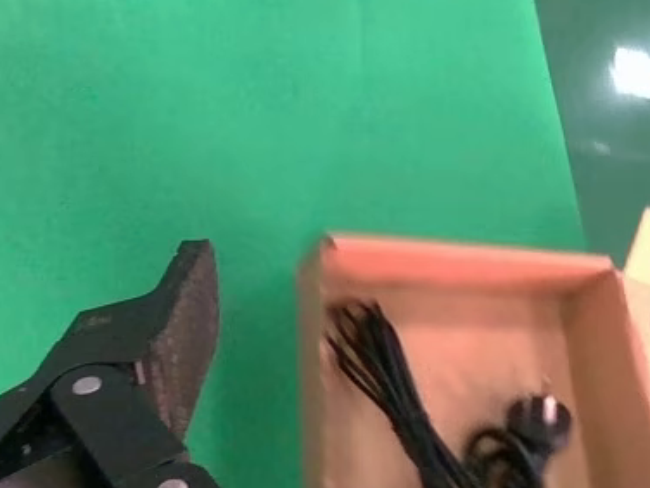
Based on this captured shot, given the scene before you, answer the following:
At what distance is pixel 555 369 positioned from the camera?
1.315ft

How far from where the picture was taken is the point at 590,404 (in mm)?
382

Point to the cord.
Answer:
[400,409]

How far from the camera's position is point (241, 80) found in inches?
16.62

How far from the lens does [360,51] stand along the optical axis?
1.514ft

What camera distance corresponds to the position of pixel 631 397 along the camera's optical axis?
360 mm

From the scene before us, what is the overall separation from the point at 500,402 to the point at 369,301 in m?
0.088

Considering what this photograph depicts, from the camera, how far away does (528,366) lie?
39.9cm

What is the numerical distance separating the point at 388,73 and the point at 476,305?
0.518 feet

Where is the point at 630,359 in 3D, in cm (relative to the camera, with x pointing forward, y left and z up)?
(36.5, -15.3, -5.8)

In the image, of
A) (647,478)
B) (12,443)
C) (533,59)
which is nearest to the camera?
(12,443)

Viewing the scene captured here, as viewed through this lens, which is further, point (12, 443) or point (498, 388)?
point (498, 388)

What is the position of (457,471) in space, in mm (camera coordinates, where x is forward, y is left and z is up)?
(344, -61, -105)

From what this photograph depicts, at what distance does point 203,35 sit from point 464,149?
0.547 feet

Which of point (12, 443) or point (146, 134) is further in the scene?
point (146, 134)

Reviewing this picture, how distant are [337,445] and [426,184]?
163 millimetres

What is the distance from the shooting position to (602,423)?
1.226ft

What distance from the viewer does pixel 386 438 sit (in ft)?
1.178
